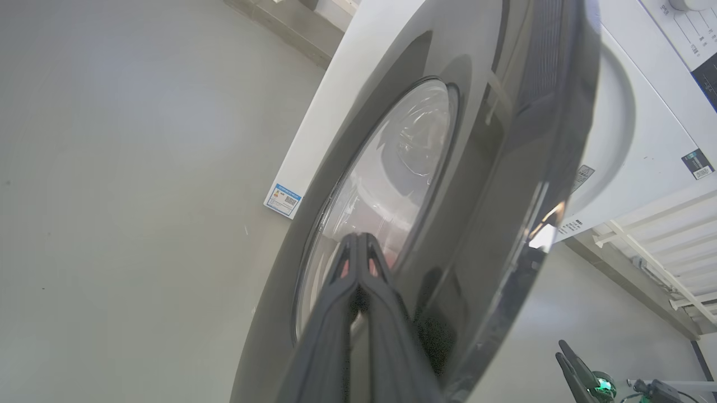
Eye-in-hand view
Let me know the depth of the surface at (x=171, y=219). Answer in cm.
70 cm.
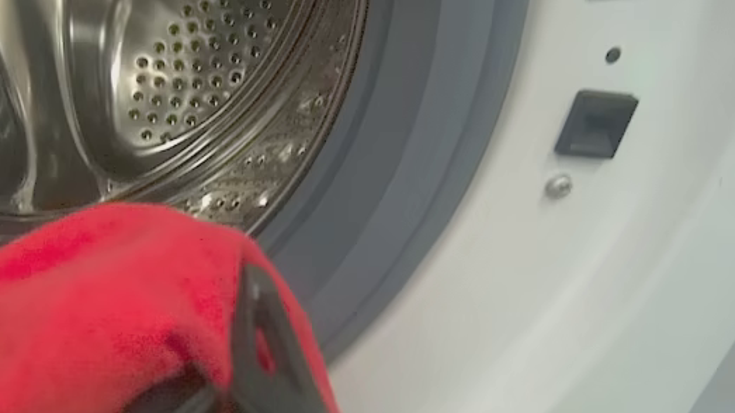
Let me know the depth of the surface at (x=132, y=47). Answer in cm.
52 cm.
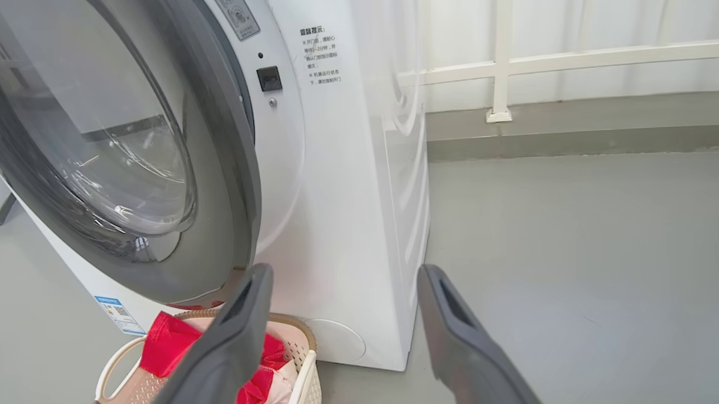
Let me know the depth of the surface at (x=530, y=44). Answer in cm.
124 cm.
